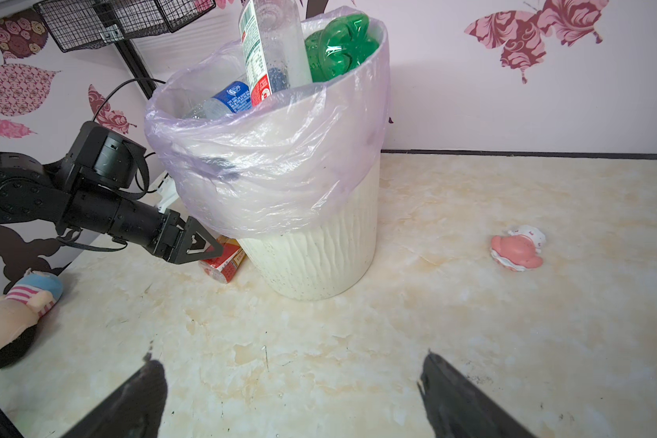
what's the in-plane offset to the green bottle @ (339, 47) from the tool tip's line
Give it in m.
right 0.043 and up 0.117
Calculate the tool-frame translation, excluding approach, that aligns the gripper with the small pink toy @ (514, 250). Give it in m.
right 0.303 and down 0.107
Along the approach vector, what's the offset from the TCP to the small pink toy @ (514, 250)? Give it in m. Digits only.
0.252
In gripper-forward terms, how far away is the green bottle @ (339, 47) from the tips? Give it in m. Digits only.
0.254
